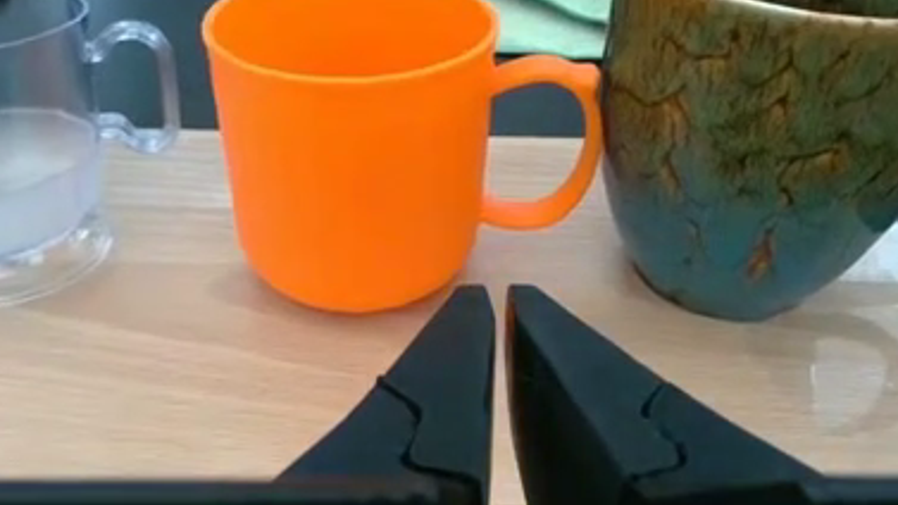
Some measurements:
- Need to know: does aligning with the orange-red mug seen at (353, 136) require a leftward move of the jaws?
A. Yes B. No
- A
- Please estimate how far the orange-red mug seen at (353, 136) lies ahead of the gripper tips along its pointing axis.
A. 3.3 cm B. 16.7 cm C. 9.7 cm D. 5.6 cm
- C
